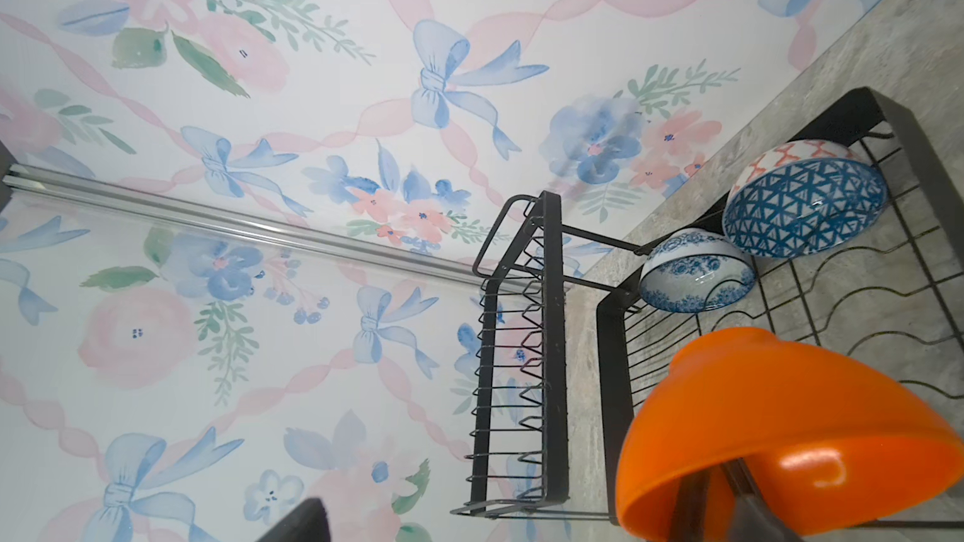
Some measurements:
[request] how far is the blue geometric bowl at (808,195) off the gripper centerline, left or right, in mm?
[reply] About 264 mm to the right.
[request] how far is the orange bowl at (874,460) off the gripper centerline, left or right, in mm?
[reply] About 142 mm to the right.
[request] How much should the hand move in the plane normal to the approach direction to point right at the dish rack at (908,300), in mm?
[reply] You'd move 298 mm to the right and 72 mm down.
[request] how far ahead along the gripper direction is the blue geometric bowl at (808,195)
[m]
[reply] 0.321 m more.
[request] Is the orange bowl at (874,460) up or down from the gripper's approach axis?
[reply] It's down in the gripper's frame.
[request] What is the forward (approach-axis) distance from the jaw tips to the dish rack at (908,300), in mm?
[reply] Roughly 222 mm.
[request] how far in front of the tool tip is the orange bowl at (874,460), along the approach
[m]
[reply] 0.059 m along the approach axis.
